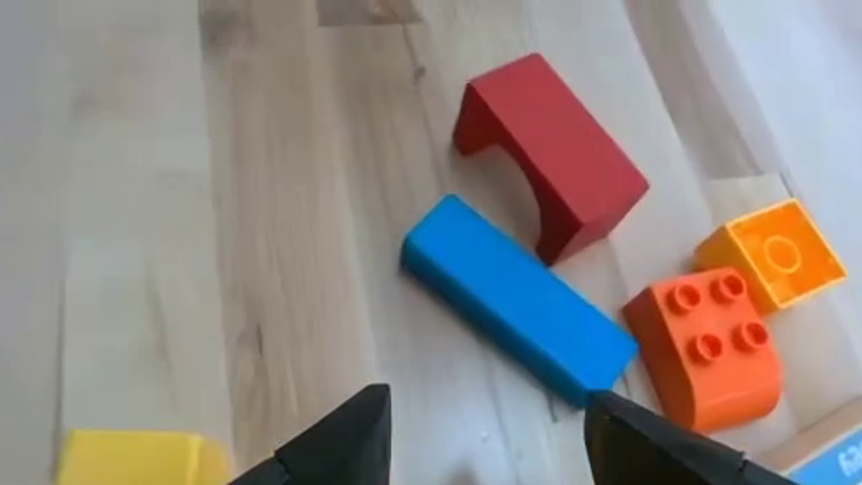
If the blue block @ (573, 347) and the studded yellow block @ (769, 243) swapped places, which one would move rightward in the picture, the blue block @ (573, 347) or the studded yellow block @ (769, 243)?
The blue block

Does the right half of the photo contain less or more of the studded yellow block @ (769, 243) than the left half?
More

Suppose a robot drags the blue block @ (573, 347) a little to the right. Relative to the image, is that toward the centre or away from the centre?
Away from the centre

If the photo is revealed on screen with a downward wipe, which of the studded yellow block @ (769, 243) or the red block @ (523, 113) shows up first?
The red block

